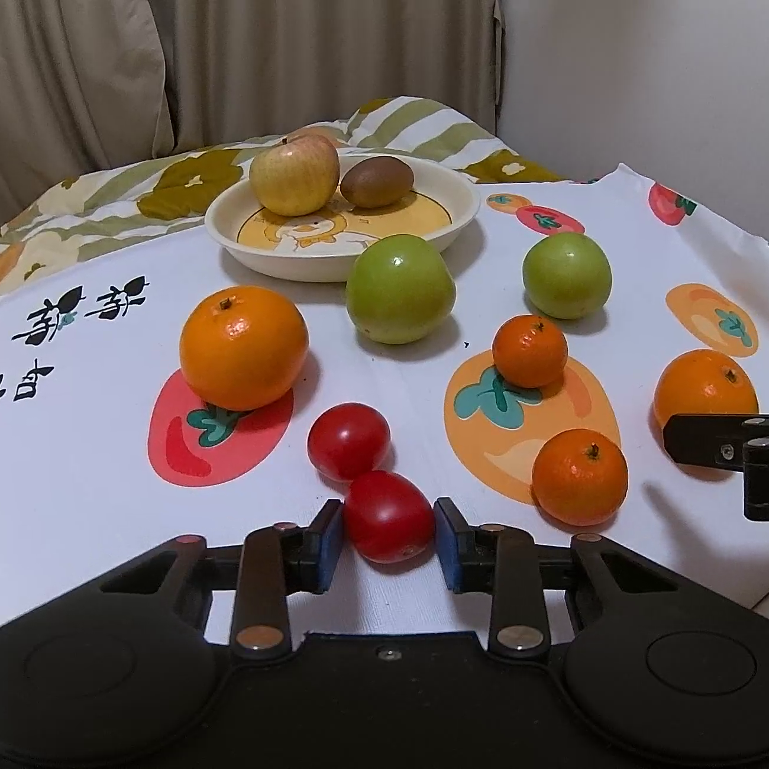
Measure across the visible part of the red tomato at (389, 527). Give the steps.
Actual size ≈ 3.1 cm
Endpoints: (389, 472), (389, 564)
Size in pixels = 564 - 472 = 92 px
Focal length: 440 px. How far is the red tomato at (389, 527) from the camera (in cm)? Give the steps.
Distance from the camera = focal length * actual size / size in pixels = 440 * 3.1 / 92 = 14.8 cm
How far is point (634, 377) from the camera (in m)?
0.217
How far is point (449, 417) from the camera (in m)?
0.200
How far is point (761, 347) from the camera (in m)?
0.238
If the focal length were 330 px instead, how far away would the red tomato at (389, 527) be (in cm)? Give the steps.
Distance from the camera = focal length * actual size / size in pixels = 330 * 3.1 / 92 = 11.1 cm
